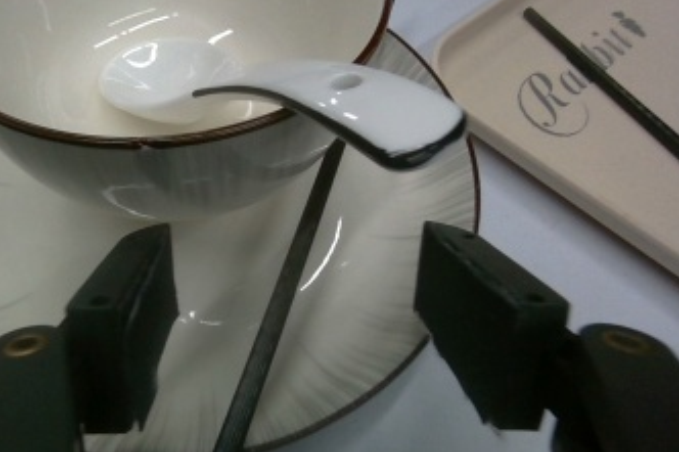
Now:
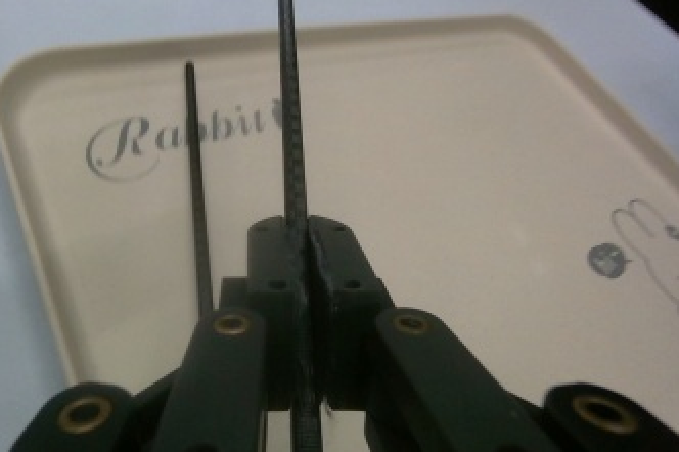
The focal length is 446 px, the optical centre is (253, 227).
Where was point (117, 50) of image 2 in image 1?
[479, 18]
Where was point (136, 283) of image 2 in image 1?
[672, 214]
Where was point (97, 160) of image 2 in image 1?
[543, 123]
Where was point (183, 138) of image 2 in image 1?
[581, 76]
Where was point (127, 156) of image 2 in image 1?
[559, 110]
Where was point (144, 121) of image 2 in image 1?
[540, 75]
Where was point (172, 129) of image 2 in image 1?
[567, 73]
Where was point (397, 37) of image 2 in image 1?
out of view
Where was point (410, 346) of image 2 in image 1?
on the gripper
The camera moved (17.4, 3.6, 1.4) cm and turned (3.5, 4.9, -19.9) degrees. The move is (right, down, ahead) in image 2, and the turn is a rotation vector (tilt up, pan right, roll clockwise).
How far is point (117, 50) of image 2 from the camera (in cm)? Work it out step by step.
Match in image 1: (479, 18)
Lens distortion: small
With the camera's turn undone = (479, 18) rotated by (-3.5, -4.9, 19.9) degrees = (478, 134)
Disparity in x = 478 − 117 = 361 px
Pixels from centre = 478 − 253 = 225 px
Depth = (focal length × move right − pixels from centre × move ahead) / disparity = (446 × 17.4 − 225 × 1.4) / 361 = (7760.4 − 315) / 361 = 7445.4 / 361 = 20.6 cm
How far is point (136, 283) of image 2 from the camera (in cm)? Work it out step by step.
Match in image 1: (672, 214)
Lens distortion: small
With the camera's turn undone = (672, 214) rotated by (-3.5, -4.9, 19.9) degrees = (586, 369)
Disparity in x = 586 − 136 = 450 px
Pixels from centre = 586 − 253 = 333 px
Depth = (focal length × move right − pixels from centre × move ahead) / disparity = (446 × 17.4 − 333 × 1.4) / 450 = (7760.4 − 466.2) / 450 = 7294.2 / 450 = 16.2 cm
